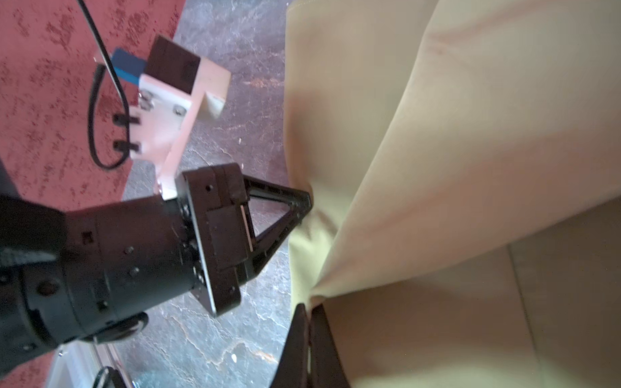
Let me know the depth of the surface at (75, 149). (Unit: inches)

Around 14.4 inches

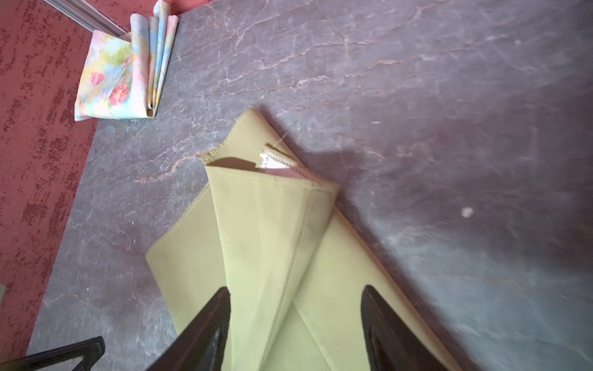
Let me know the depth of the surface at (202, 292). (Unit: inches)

Around 9.6 inches

